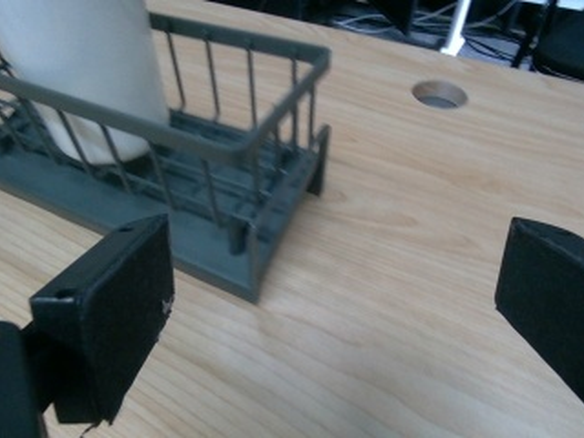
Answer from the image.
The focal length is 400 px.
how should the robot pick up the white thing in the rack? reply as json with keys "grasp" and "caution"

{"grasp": "grip it gently by its sides and lift straight up", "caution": "clear the rack's rails before moving sideways"}

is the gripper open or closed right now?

it's open

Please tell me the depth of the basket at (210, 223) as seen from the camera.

22.8 centimetres

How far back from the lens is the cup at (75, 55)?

17.3 centimetres

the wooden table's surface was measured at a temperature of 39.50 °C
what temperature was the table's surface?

the table's surface was at 39.50 °C.

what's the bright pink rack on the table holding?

the rack is dark grey-green, not pink

